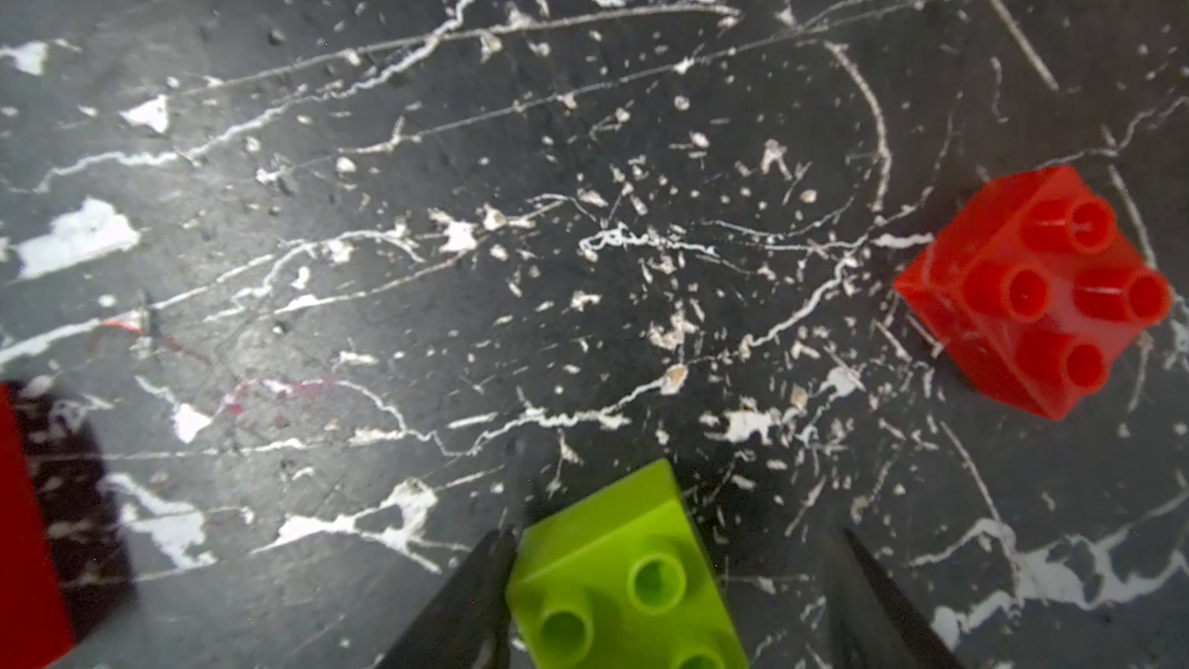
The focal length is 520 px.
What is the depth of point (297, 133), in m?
0.098
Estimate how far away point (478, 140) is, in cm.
10.1
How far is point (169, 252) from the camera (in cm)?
9.6
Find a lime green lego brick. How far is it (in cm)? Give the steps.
Position in the image: (618, 607)
Opposite edges: (529, 649), (713, 572)
Size in the image = sqrt((713 - 529)^2 + (649 - 572)^2) = 199 px
Actual size ≈ 3.1 cm
Distance = focal length * actual size / size in the image = 520 * 3.1 / 199 = 8.1 cm
